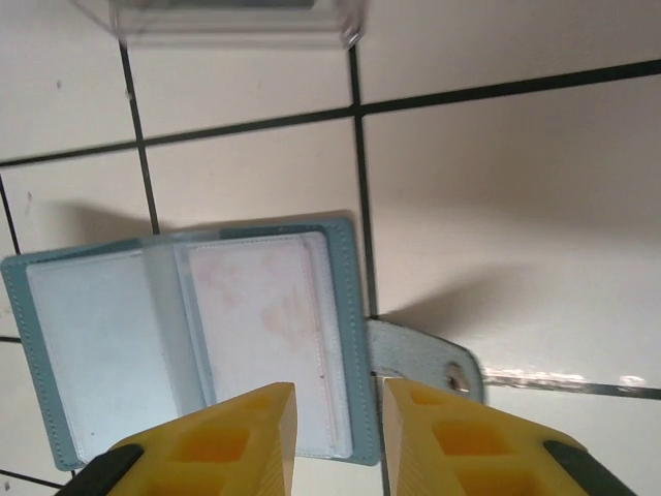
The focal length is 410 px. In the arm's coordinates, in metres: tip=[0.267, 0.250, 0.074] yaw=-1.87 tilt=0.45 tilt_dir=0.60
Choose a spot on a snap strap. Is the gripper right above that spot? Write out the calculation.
Snap strap: at (420, 358)
Where the gripper would land: (400, 311)
Error right in the picture ≈ 0.009 m
Error up in the picture ≈ -0.016 m
Picture right, in the arm's axes = (cos(yaw), sin(yaw)) = (cos(-1.87), sin(-1.87)) = (-0.295, -0.956)
Picture up, in the arm's axes = (-sin(yaw), cos(yaw)) = (0.956, -0.295)
Move = error right × picture right + error up × picture up = 0.009 × (-0.295, -0.956) + (-0.016) × (0.956, -0.295) = (-0.018, -0.004) m
Goal = tip + move = (0.267, 0.250) + (-0.018, -0.004) = (0.249, 0.246) m
Distance to move = √((-0.018)² + (-0.004)²) = 0.018 m
Lined up (within 0.02 m)? 0.018 < 0.02, so yes
